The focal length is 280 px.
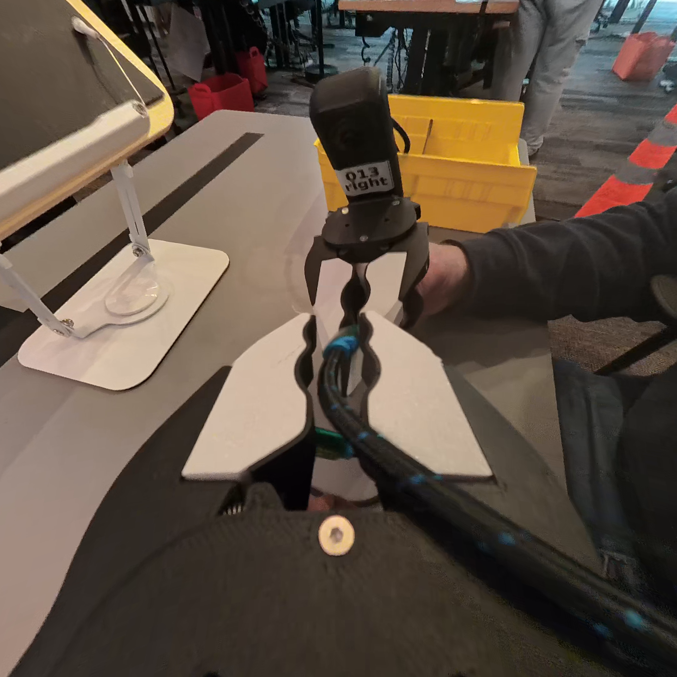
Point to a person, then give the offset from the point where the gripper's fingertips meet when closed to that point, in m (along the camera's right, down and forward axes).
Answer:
(542, 55), offset (1.104, -1.524, 1.395)

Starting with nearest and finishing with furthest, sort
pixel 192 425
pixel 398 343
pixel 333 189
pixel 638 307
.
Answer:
pixel 192 425 < pixel 398 343 < pixel 638 307 < pixel 333 189

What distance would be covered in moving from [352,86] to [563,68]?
2307 millimetres

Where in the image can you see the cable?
[351, 432]

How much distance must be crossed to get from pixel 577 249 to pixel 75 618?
1.246 feet

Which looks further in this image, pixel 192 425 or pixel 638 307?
pixel 638 307

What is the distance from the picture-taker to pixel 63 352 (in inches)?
12.56

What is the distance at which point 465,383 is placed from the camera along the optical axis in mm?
86

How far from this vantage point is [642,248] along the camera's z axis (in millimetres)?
278

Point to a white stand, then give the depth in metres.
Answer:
(121, 329), 0.336 metres

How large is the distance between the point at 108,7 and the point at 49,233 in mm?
2858

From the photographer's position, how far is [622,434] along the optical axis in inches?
10.04

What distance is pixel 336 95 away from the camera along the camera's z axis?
0.158 meters

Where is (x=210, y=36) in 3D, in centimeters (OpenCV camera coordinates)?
(-108.2, -254.8, 239.7)

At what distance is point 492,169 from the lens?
34.7cm

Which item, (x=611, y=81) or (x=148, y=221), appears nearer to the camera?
(x=148, y=221)

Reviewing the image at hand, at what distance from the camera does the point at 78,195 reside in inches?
70.34

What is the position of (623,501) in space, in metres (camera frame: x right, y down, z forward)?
(0.225, 0.129, 0.224)

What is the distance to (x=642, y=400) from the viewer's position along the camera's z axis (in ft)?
0.793

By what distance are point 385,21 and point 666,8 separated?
604.3 cm
